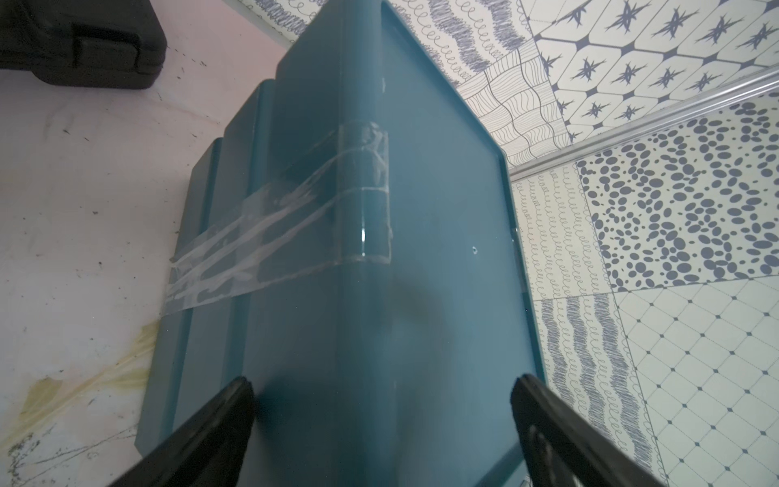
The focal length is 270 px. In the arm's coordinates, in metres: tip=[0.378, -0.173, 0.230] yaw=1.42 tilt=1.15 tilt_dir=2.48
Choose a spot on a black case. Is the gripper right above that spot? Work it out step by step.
Black case: pixel (82, 43)
Spot straight below the gripper: (193, 385)
Error right in the picture ≈ -0.131 m
Error up in the picture ≈ 0.186 m
Picture right, in the arm's axes = (cos(yaw), sin(yaw)) = (cos(1.42), sin(1.42)) = (0.150, 0.989)
Picture up, in the arm's axes = (-sin(yaw), cos(yaw)) = (-0.989, 0.150)
Move = error right × picture right + error up × picture up = -0.131 × (0.150, 0.989) + 0.186 × (-0.989, 0.150) = (-0.204, -0.102) m
Target = tip + move = (0.378, -0.173) + (-0.204, -0.102) = (0.174, -0.275) m
Length of the move = √((-0.204)² + (-0.102)²) = 0.228 m
Lined up (within 0.02 m)? 0.228 ≥ 0.02, so no
